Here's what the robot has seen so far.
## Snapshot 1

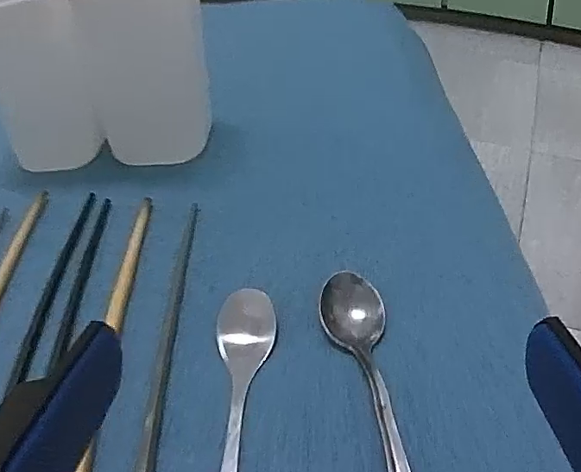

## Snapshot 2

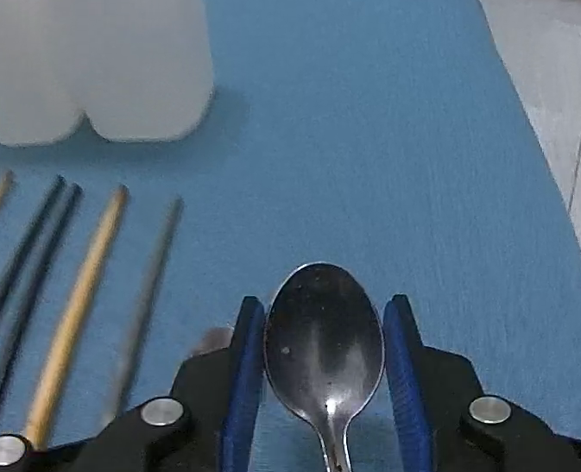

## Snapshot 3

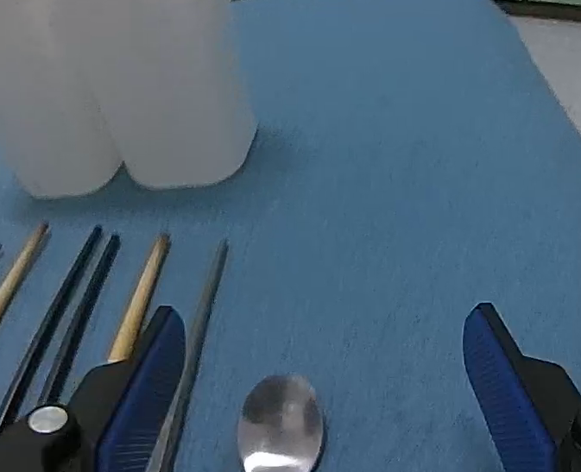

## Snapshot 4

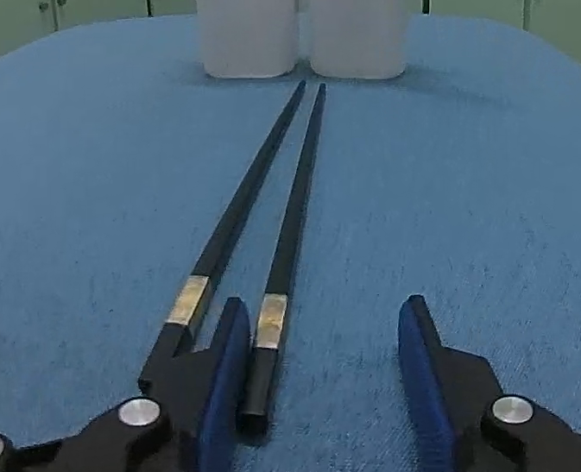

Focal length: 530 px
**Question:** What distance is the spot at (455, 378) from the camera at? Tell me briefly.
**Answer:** 3.5 in, roughly.

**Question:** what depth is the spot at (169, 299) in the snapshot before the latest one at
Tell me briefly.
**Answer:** About 8.2 in from the camera.

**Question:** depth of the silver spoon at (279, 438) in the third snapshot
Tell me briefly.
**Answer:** It's 6.0 in away.

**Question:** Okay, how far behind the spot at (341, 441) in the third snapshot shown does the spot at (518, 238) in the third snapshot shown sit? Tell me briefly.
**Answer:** Something like 1.6 in.

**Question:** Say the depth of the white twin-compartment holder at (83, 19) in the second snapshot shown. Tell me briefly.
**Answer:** Somewhere near 8.3 in.

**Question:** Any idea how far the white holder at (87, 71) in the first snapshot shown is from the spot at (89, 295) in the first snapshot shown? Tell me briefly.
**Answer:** I get 5.1 in.

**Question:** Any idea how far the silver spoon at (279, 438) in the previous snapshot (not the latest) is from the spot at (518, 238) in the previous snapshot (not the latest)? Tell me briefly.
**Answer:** Estimated: 4.5 in.

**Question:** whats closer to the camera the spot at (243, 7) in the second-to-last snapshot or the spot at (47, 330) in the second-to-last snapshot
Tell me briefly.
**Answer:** Going with the spot at (47, 330) in the second-to-last snapshot.

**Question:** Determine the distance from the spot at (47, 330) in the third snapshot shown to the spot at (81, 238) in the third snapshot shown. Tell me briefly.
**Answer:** I get 2.3 in.

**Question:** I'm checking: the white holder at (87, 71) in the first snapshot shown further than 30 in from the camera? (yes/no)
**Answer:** No

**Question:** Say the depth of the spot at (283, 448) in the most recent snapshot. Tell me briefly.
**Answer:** 4.2 in or so.

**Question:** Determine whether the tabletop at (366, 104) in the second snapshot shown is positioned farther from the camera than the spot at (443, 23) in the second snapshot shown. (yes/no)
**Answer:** No

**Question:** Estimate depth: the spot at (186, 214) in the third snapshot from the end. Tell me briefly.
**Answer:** Close to 9.1 in.

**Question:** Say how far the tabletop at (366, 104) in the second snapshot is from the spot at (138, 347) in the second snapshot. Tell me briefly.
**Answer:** It's about 6.5 in.

